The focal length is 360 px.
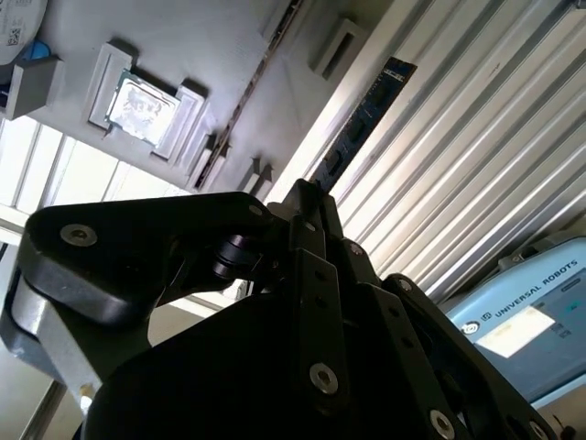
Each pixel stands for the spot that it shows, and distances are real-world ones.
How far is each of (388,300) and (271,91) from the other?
184 mm

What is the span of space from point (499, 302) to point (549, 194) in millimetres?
103

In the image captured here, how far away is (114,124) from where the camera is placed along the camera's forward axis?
0.235 metres

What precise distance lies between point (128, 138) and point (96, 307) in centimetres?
20.7

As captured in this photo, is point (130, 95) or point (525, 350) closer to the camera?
point (130, 95)

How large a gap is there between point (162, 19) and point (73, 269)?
0.660 ft

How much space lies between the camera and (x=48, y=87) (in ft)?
0.738

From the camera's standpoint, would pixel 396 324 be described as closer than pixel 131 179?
Yes

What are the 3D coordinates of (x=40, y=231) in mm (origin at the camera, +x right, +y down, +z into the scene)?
(-48, 2, 68)

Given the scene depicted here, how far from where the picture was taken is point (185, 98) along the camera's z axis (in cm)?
23.1

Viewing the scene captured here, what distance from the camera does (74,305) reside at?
0.067 m

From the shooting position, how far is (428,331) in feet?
0.341

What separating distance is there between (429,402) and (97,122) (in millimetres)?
248

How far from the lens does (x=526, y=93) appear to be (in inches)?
10.23

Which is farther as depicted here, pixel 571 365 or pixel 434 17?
pixel 571 365

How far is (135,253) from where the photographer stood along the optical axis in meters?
0.075

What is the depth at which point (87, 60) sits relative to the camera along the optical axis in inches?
8.77

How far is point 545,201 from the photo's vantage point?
0.311 m

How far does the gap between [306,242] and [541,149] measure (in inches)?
10.58

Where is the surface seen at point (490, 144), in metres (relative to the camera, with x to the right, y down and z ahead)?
(0.154, -0.058, 0.279)

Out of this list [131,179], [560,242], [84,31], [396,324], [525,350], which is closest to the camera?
[396,324]

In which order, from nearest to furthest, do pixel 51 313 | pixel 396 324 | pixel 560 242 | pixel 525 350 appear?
pixel 51 313 < pixel 396 324 < pixel 560 242 < pixel 525 350

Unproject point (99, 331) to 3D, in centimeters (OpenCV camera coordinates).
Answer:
(-3.6, 2.1, 6.8)
